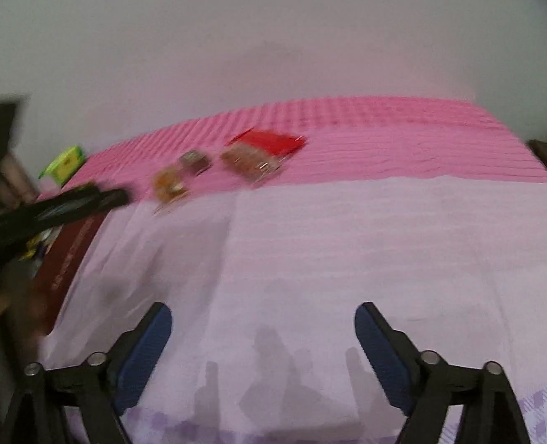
the spot at pixel (101, 345) further than 9 cm from cam
Yes.
I'm checking: the spot at pixel (196, 295) further than 40 cm from the camera?
No.
From this vantage point, how far off is the spot at pixel (422, 267)? Report lengths in centimeters.
~17.7 cm.
Tell me the distance between the camera and the spot at pixel (225, 202). Report lengths in centimeters.
~28.0 cm.
Need the closer of the spot at pixel (289, 132) and the spot at pixel (84, 226) to the camera.
The spot at pixel (84, 226).
What depth does the camera see the spot at pixel (124, 162) at? Report lengths in centimeters.
~46.4 cm.
